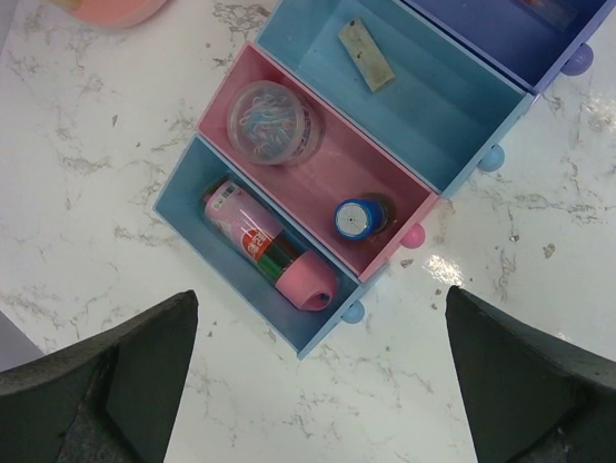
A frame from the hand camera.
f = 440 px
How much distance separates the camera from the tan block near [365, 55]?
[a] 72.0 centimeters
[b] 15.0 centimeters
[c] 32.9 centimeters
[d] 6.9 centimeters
c

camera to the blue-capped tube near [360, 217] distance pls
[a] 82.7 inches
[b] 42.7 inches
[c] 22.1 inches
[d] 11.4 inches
d

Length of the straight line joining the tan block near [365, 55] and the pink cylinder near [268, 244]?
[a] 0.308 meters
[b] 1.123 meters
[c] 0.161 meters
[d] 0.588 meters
c

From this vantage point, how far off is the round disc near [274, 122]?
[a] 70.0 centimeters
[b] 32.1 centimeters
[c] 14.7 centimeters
b

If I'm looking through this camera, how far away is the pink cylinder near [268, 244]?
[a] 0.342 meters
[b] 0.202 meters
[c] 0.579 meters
a

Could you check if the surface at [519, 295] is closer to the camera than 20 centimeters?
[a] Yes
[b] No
b

